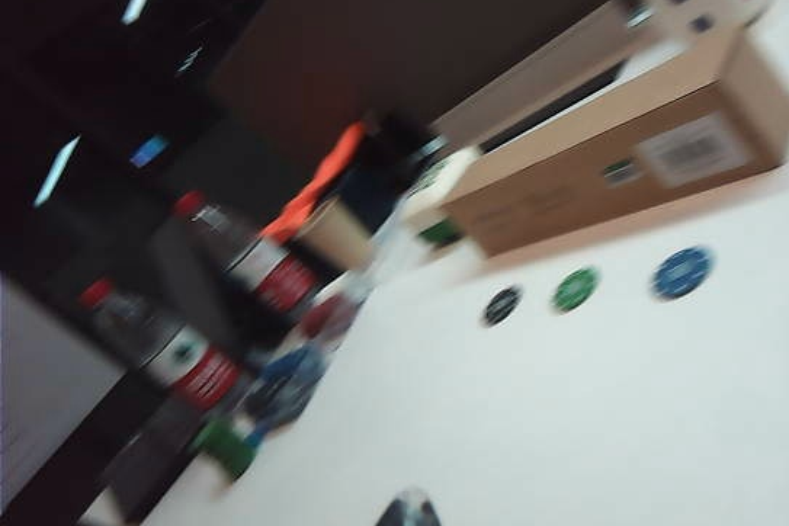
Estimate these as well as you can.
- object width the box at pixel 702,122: 89 mm.
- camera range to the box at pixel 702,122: 392 mm.
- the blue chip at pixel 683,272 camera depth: 379 mm.
